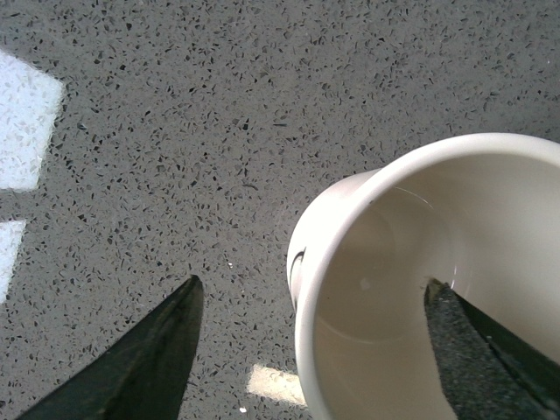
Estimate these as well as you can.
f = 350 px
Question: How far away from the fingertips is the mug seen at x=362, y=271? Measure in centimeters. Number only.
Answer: 6.9

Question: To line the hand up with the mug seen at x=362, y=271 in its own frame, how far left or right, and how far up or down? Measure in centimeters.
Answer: right by 3.0; down by 3.5

